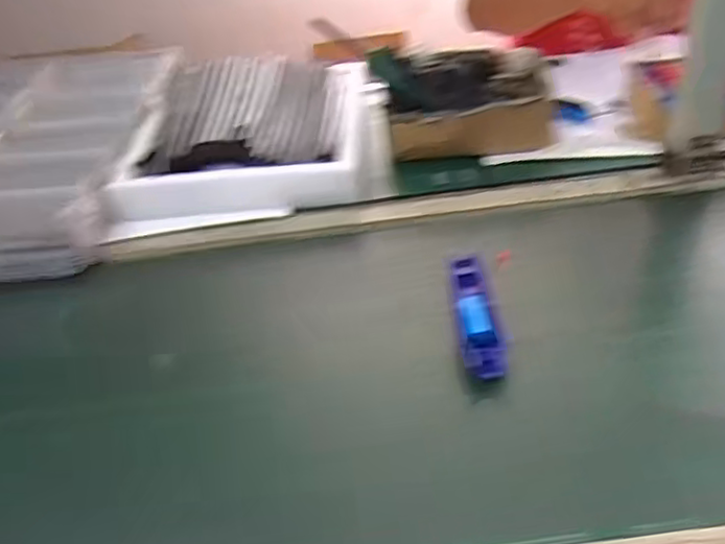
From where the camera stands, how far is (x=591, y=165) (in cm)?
81.2

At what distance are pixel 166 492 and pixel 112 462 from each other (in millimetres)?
65

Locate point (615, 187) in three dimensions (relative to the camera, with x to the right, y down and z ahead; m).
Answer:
(0.282, -0.094, 0.770)

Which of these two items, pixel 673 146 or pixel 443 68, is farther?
pixel 443 68

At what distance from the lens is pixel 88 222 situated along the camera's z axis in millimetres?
746

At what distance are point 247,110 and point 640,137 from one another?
0.499m

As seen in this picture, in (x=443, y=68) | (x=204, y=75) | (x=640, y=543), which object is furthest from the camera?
(x=204, y=75)

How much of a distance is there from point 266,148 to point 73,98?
39.5 centimetres

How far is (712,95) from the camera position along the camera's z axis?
0.729 m

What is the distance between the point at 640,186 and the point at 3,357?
2.215 feet

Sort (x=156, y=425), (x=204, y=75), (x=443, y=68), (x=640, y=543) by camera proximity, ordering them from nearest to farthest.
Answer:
(x=640, y=543) → (x=156, y=425) → (x=443, y=68) → (x=204, y=75)

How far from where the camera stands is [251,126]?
0.887m

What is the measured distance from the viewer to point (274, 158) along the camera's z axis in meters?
0.824

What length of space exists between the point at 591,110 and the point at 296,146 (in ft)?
1.319

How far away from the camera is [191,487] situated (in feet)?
2.411

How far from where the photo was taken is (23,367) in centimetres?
66.2

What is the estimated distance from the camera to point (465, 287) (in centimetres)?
63.8

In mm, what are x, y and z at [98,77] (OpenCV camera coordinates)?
(-408, -300, 1075)

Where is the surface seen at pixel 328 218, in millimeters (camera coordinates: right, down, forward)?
(-38, -60, 785)

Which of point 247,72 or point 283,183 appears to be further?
point 247,72

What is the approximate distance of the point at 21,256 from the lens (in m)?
0.702

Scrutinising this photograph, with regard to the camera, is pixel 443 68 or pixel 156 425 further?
pixel 443 68

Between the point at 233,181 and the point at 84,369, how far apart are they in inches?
10.02
